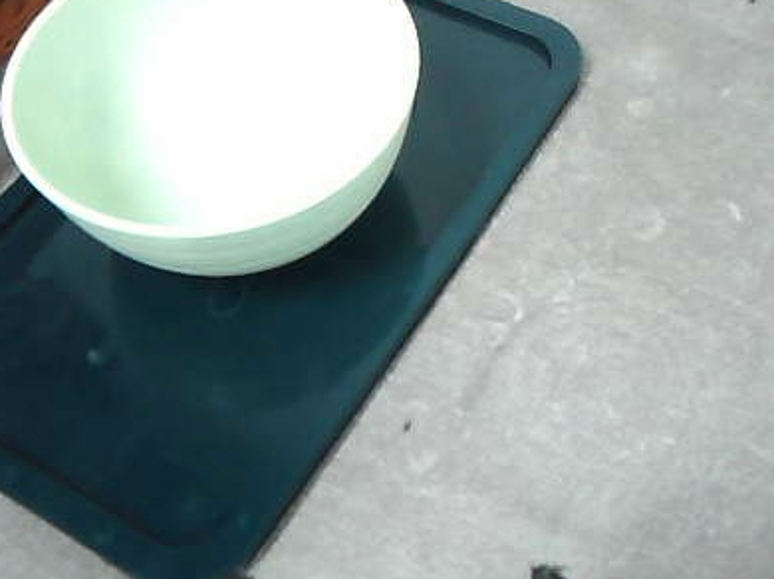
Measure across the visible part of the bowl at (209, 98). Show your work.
Physical span ≈ 12.9 cm
Opposite edges: (14, 55), (403, 138)
Span in the image = sqrt((403 - 14)^2 + (138 - 55)^2) = 398 px
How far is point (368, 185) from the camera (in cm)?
28.2
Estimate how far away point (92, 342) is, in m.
0.314
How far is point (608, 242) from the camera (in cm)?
32.5
